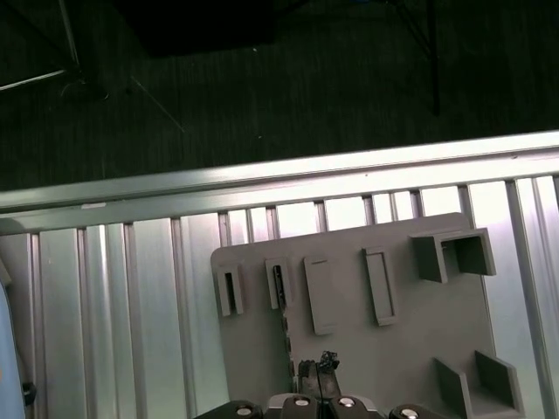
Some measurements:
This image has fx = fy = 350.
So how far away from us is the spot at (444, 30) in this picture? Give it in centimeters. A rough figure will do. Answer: Depth: 113 cm.
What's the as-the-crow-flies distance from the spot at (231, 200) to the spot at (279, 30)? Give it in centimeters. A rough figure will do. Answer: They're about 105 cm apart.
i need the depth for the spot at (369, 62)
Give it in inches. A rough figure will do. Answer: 45 in or so.
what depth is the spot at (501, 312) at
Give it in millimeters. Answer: Around 272 mm.
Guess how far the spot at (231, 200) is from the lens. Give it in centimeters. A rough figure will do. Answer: Roughly 28 cm from the viewpoint.
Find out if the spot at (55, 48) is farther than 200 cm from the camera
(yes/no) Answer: No
